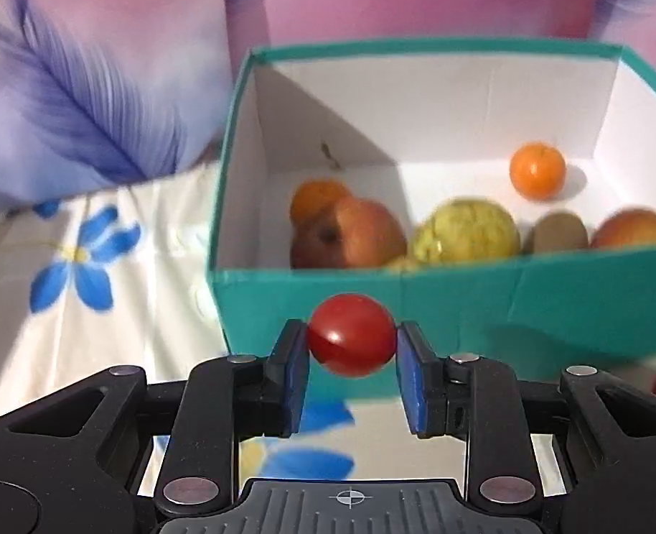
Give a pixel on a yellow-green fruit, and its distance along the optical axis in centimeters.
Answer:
[466, 232], 28.3 centimeters

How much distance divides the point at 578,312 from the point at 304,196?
0.617 feet

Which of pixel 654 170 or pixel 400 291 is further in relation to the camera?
pixel 654 170

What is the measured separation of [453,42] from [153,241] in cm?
25.6

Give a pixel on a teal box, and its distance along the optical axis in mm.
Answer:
[491,306], 220 mm

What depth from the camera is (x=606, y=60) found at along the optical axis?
13.53 inches

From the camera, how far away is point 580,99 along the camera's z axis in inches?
14.57

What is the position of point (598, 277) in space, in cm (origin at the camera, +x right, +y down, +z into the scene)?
(11.6, 0.7, 21.1)

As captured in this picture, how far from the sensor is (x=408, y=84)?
0.36 metres

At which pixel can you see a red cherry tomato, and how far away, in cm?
[352, 335], 12.7 cm

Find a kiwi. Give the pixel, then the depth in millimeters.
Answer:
(560, 232), 306 millimeters

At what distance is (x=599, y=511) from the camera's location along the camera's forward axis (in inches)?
2.27

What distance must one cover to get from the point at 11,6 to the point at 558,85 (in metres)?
0.41

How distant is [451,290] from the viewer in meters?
0.21

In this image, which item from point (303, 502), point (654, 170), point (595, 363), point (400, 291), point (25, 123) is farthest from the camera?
point (25, 123)

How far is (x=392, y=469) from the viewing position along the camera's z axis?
257 millimetres

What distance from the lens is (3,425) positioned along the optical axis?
0.242 ft

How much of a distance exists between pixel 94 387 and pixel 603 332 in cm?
24.0

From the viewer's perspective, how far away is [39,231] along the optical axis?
1.271ft

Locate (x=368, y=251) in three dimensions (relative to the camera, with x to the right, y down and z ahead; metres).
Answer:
(0.021, -0.008, 0.284)

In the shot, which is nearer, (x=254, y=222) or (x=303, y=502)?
(x=303, y=502)
